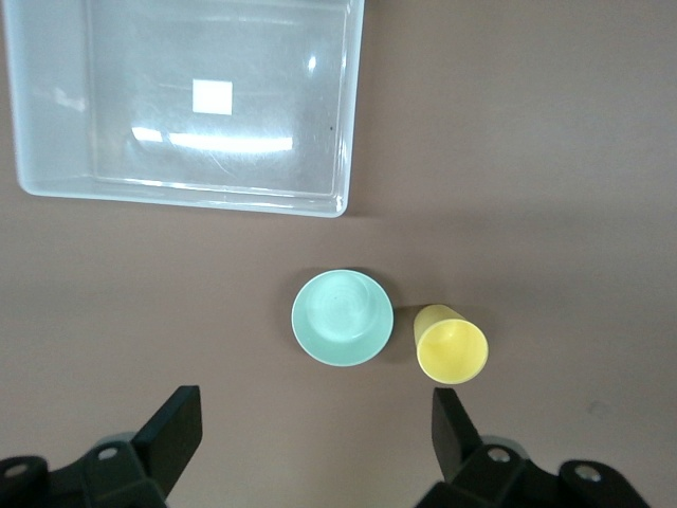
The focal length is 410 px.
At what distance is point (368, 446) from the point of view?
566 millimetres

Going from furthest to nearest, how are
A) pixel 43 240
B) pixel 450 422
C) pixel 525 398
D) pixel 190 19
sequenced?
pixel 525 398
pixel 43 240
pixel 190 19
pixel 450 422

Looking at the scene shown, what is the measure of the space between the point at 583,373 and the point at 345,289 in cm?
33.9

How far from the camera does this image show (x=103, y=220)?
50.0 cm

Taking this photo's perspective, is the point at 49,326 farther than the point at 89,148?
Yes

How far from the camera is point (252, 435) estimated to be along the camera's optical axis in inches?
22.11

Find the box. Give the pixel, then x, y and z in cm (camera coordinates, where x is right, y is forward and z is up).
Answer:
(349, 118), at (0.7, 39.1, 13.4)

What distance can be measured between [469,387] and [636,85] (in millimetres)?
419

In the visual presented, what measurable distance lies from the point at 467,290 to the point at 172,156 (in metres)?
0.397

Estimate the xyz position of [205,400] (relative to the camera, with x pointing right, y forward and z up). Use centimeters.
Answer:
(-18.4, 55.1, -19.2)

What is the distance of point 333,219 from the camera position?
50.2 cm

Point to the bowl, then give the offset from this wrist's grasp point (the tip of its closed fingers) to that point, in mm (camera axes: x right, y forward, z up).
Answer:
[341,319], offset (9, 364, -15)

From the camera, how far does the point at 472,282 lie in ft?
1.701

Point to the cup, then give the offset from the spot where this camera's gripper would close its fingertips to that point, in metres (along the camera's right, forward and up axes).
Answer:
(452,345), offset (0.142, 0.323, -0.041)

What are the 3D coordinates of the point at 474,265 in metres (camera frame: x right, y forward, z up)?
(0.166, 0.514, -0.008)

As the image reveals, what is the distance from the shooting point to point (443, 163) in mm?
488

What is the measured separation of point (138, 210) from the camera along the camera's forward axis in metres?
0.498

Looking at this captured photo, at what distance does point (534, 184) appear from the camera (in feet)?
1.619

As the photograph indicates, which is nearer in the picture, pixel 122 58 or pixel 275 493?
pixel 122 58

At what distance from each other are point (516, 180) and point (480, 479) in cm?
45.9
